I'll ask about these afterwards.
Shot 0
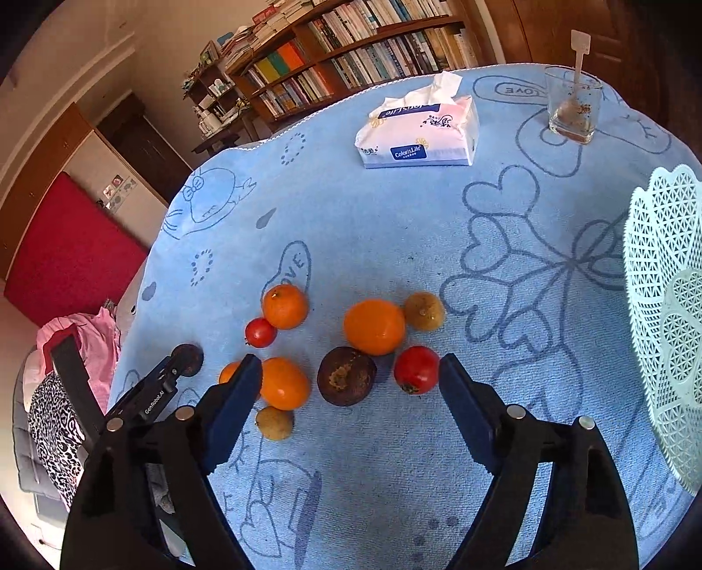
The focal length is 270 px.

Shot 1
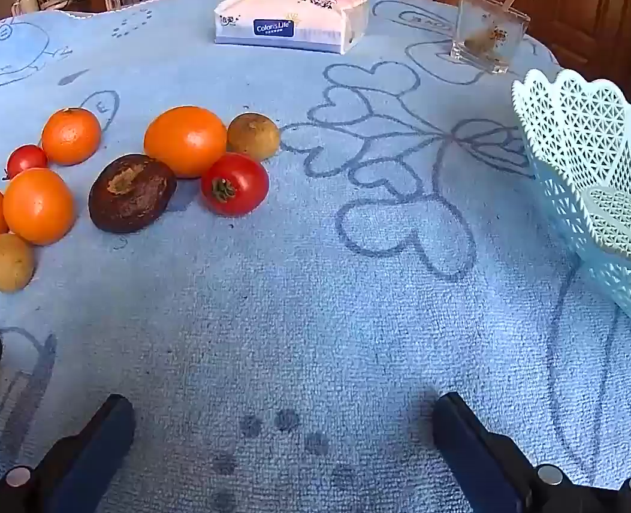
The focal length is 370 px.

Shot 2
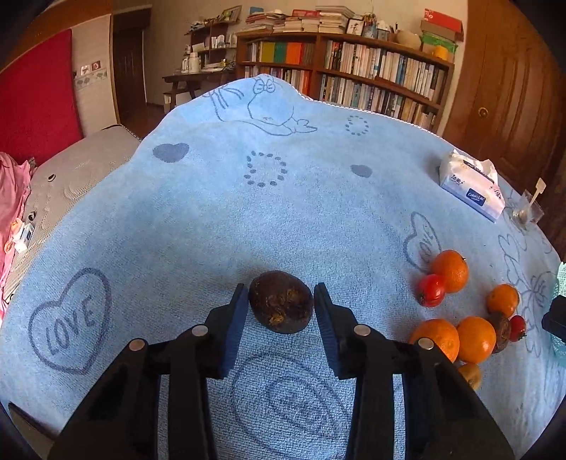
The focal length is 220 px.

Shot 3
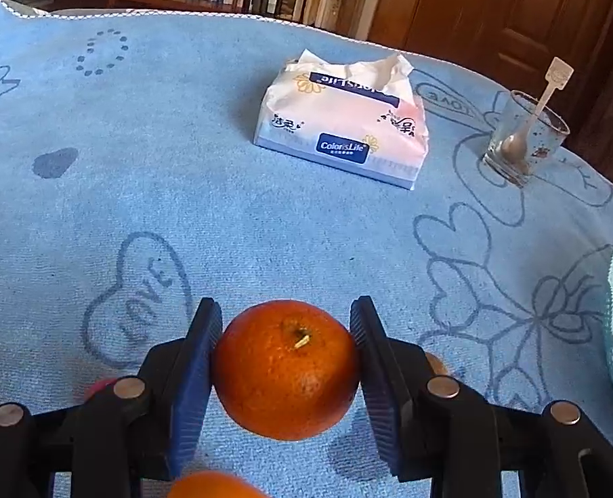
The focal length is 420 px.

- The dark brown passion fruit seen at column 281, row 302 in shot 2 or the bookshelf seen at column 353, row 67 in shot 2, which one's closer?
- The dark brown passion fruit
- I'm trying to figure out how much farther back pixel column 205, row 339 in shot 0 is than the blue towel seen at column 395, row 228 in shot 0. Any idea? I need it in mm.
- 51 millimeters
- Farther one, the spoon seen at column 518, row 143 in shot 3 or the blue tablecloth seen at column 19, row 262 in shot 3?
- The spoon
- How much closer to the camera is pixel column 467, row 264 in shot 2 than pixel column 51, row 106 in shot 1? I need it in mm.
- 65 millimeters
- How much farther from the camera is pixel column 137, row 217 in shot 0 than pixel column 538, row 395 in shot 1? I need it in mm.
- 2474 millimeters
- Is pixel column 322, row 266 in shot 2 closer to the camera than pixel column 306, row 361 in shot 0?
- Yes
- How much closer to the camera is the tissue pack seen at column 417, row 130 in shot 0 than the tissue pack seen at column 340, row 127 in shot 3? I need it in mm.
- 62 millimeters
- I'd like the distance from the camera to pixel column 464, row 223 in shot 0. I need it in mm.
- 200 millimeters
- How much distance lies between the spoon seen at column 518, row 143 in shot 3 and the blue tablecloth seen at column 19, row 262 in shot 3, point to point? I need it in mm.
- 409 millimeters
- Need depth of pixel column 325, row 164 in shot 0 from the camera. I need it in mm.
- 346 millimeters
